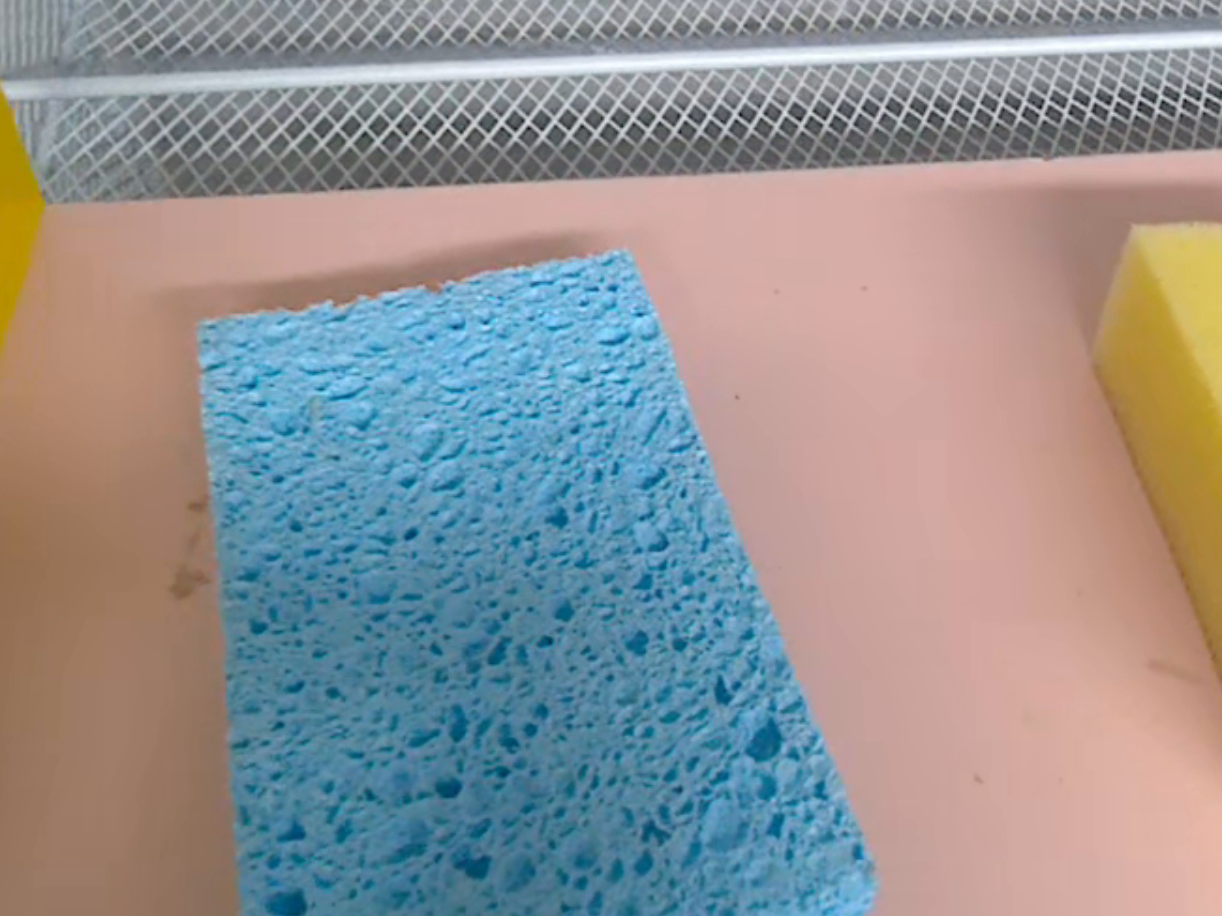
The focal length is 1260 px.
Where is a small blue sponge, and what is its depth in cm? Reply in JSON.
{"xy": [547, 824], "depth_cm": 15.7}
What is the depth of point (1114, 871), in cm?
17.4
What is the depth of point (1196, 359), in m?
0.200
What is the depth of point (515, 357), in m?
0.209
